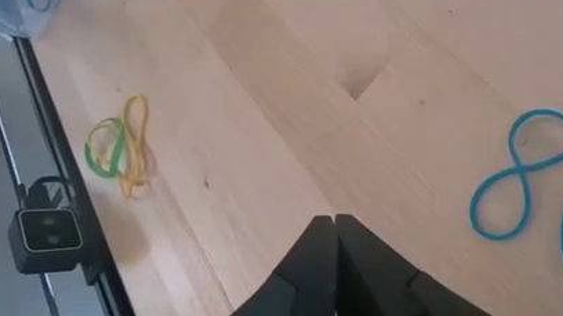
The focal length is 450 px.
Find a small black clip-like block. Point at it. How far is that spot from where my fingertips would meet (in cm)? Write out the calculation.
Where the fingertips would meet: pixel (335, 241), depth ≈ 10.9 cm
Small black clip-like block: pixel (43, 229), depth ≈ 35.9 cm
Ahead = object depth - fingertip depth = 35.9 - 10.9 = 25.0 cm
Right of the fingertips ≈ -21.0 cm
Down from the fingertips ≈ 3.4 cm
Distance = √(ahead² + right² + down²) = √(25.0² + (-21.0)² + 3.4²) = 32.8 cm
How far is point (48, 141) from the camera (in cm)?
45.4
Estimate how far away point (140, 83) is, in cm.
36.1
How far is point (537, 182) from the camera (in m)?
0.176
